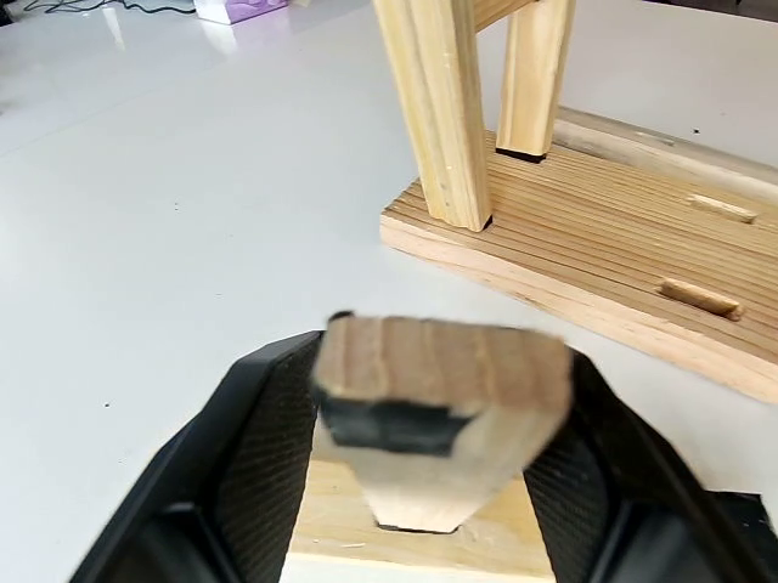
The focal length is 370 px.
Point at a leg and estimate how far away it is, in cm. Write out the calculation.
Pixel: (539, 27)
Opposite edges: (505, 72), (560, 82)
Span in pixels = √((560 − 505)² + (82 − 72)²) = 56 px
Physical span ≈ 3.3 cm
Depth = focal length × physical span ÷ span in pixels = 370 × 3.3 ÷ 56 = 21.8 cm
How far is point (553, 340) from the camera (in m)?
0.065
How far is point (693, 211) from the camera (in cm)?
22.2
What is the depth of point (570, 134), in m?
0.300
